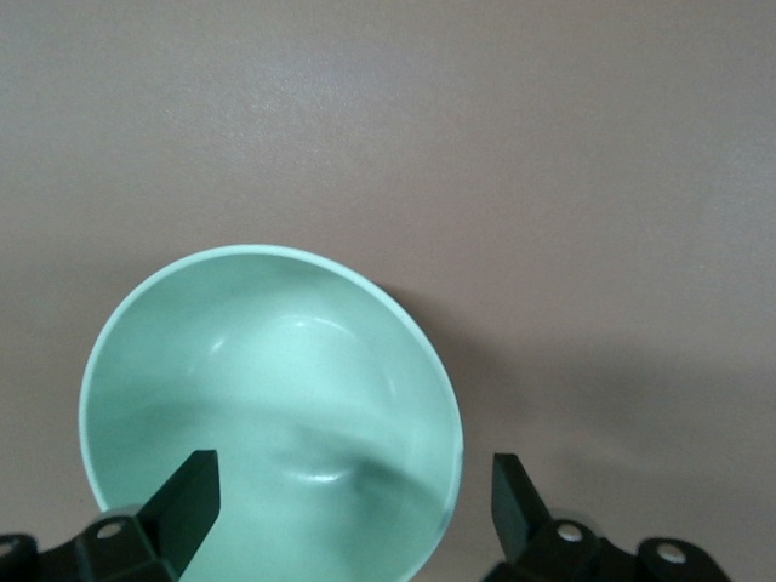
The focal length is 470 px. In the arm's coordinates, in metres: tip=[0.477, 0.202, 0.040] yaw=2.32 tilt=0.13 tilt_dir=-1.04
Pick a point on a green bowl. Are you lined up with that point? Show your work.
Green bowl: pixel (262, 354)
Spot straight below the gripper: (375, 427)
Offset right in the image ≈ -0.048 m
Offset up in the image ≈ 0.030 m
Image right, in the arm's axes = (cos(yaw), sin(yaw)) = (cos(2.32), sin(2.32)) = (-0.681, 0.732)
Image up, in the arm's axes = (-sin(yaw), cos(yaw)) = (-0.732, -0.681)
Move = offset right × image right + offset up × image up = -0.048 × (-0.681, 0.732) + 0.030 × (-0.732, -0.681) = (0.011, -0.056) m
New position = tip + move = (0.477, 0.202) + (0.011, -0.056) = (0.488, 0.146) m
Length of the move = √(0.011² + (-0.056)²) = 0.057 m
Lined up (within 0.02 m)? 0.057 ≥ 0.02, so no
